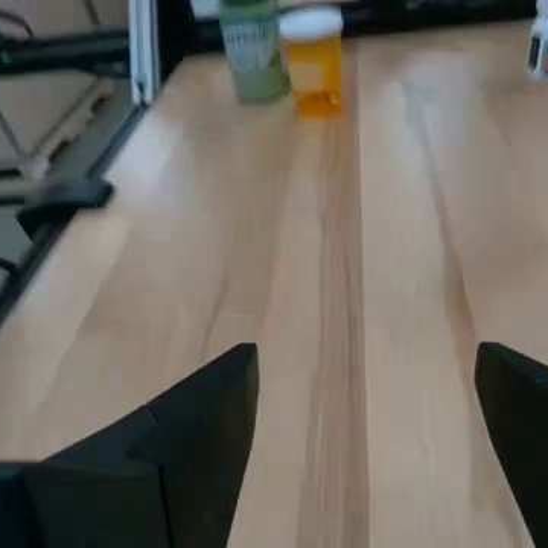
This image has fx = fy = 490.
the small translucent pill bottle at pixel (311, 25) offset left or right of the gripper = 17 millimetres left
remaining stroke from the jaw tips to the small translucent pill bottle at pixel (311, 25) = 280 millimetres
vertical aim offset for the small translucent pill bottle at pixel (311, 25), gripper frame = 99 millimetres up
